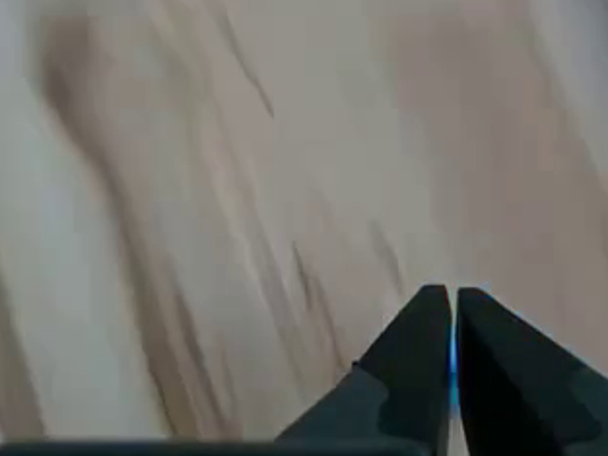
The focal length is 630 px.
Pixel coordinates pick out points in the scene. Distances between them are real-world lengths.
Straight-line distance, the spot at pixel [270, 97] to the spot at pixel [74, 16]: 0.056 m.
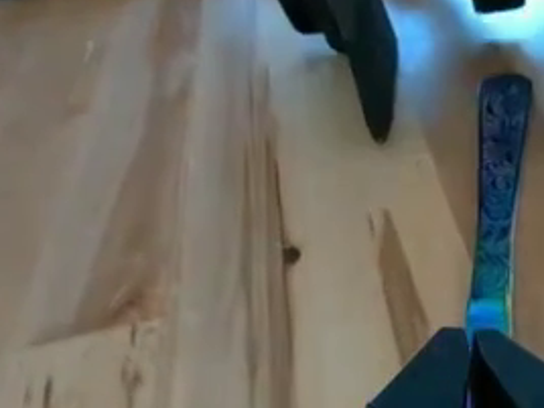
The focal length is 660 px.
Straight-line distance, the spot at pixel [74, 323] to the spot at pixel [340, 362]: 0.082 m.
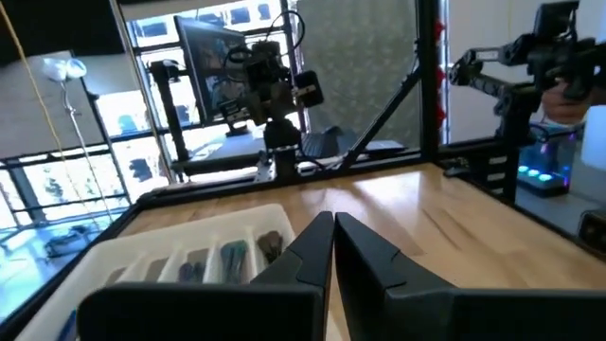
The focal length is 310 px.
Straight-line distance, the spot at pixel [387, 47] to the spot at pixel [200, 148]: 1.647 m.
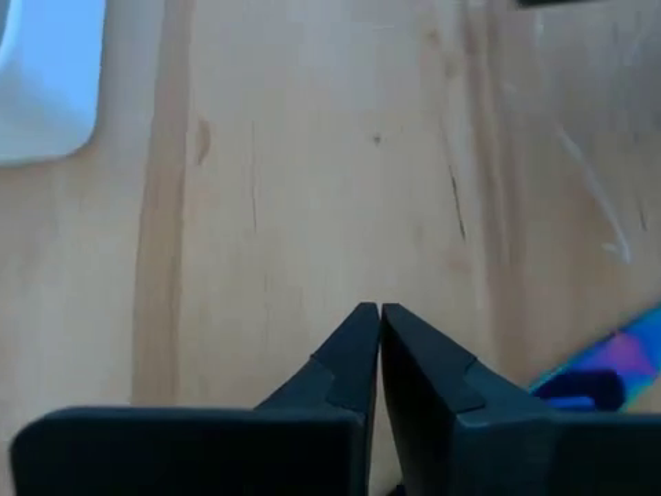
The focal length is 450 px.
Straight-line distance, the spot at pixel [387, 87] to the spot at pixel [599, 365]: 0.108 m.
